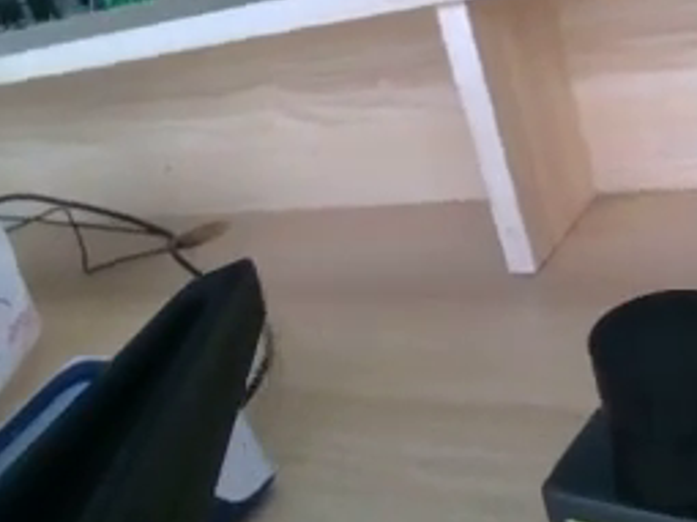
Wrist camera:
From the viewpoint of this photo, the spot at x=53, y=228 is 86.9 centimeters away.
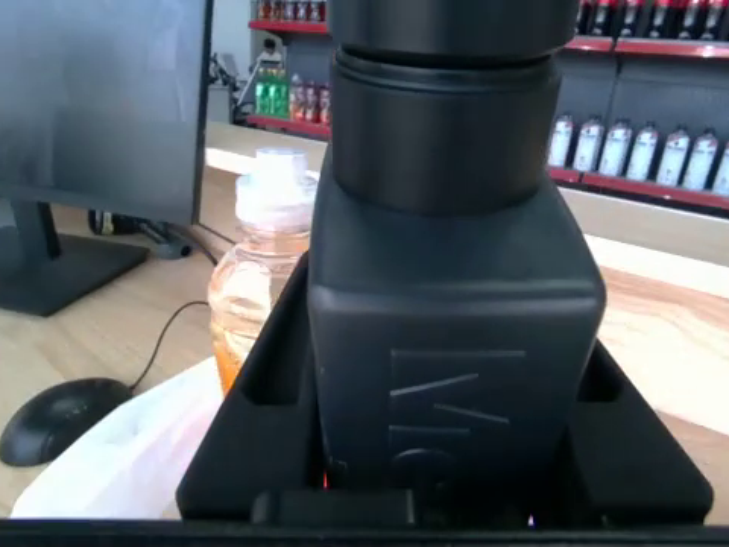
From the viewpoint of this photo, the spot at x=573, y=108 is 174.5 centimeters away.
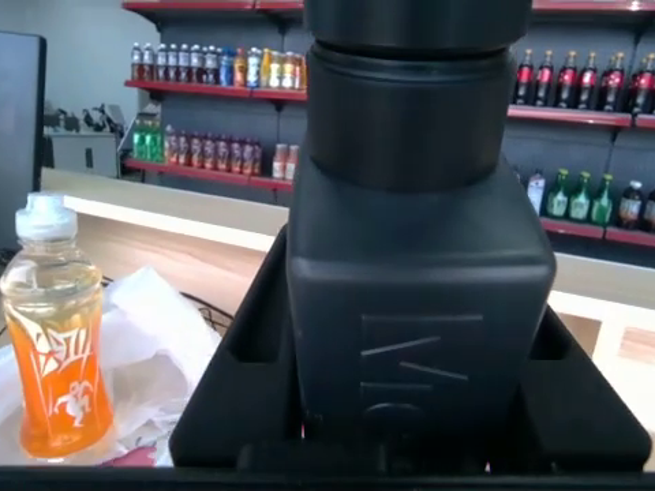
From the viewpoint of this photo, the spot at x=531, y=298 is 6.0 centimeters away.
